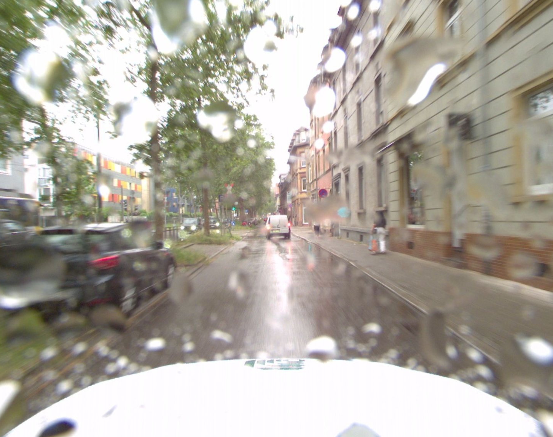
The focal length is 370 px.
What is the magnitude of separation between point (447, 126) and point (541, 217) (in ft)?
9.13

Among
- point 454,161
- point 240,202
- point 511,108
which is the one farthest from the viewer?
point 240,202

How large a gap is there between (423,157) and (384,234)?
11.5 feet

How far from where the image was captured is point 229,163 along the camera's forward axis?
1036 inches

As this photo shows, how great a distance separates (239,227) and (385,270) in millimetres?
46915

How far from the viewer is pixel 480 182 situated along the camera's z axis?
8183mm

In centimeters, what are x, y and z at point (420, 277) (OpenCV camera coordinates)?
(324, 133, 849)

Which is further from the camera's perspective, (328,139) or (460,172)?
(328,139)

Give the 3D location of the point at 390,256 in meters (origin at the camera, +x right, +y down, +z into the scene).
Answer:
(3.71, 1.24, 12.30)

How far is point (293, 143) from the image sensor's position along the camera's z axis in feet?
198

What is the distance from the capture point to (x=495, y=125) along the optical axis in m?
7.61

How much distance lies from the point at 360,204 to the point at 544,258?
1267 cm

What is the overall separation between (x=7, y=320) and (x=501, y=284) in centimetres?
791

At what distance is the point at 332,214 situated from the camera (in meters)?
27.5

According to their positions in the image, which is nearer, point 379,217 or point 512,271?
point 512,271

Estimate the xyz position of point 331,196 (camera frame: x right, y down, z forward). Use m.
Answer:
(3.96, -1.57, 27.47)

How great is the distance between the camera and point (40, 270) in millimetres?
5003

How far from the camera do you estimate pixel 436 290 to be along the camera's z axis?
283 inches

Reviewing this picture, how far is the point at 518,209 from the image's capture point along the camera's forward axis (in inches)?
275

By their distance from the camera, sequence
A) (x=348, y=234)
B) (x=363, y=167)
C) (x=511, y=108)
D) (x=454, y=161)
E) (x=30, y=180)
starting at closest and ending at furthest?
(x=511, y=108), (x=454, y=161), (x=363, y=167), (x=348, y=234), (x=30, y=180)

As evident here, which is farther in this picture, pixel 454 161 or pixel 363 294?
pixel 454 161

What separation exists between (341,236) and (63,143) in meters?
17.9

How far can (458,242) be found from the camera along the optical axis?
9.81 metres
